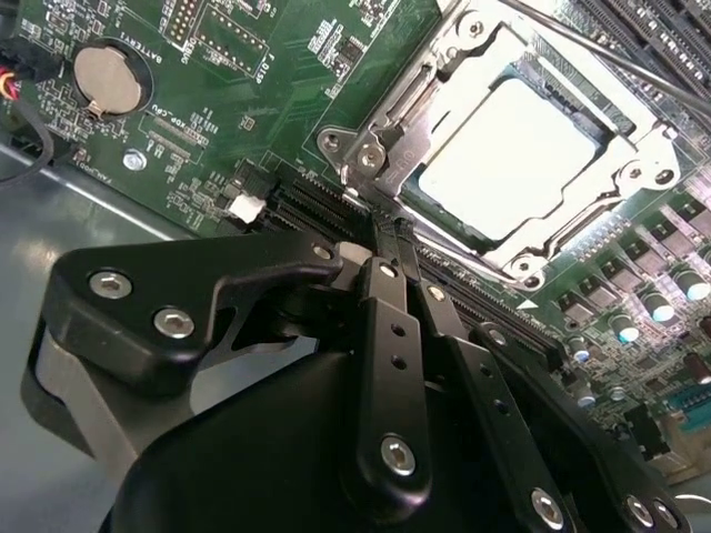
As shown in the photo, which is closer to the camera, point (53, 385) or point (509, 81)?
point (53, 385)

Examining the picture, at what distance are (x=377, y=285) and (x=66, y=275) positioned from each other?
6.6cm

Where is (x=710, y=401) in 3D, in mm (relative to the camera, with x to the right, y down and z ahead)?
(159, 61, 194)

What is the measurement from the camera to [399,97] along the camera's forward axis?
129mm

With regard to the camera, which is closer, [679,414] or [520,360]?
[520,360]

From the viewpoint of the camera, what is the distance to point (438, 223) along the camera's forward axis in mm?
158

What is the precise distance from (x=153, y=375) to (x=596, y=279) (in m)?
0.16

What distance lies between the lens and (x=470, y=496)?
0.226ft

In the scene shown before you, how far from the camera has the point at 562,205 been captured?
145 millimetres

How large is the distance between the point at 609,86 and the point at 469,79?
1.65 inches

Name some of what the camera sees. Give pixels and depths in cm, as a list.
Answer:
- pale silvery cpu (517, 150): 13.3 cm
- silver-grey hinged cpu cover (650, 154): 13.6 cm
- green motherboard (240, 106): 13.9 cm

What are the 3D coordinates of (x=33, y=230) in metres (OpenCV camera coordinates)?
(-0.098, -0.011, 0.134)

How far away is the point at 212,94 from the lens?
0.451ft

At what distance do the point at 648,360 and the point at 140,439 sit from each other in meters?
0.21

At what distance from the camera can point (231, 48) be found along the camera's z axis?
12.9 centimetres

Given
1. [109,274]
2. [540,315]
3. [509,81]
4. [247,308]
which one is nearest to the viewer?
[109,274]

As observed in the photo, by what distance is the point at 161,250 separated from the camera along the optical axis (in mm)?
83

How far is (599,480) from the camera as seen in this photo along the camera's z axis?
8.1 cm
